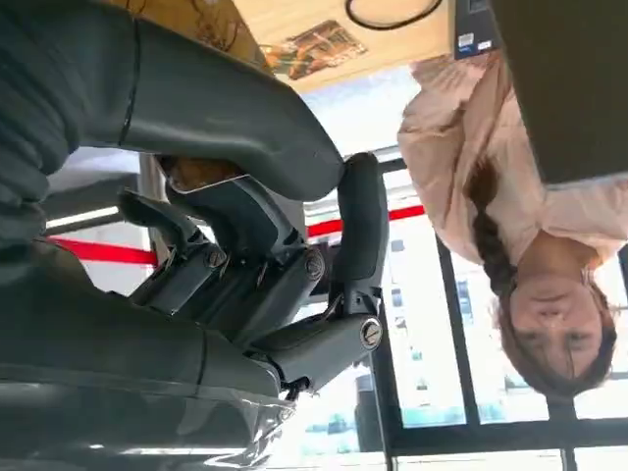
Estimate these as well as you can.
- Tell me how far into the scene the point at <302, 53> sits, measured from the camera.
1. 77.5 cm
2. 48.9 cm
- 2
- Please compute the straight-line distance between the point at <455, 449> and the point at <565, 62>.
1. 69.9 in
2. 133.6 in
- 2
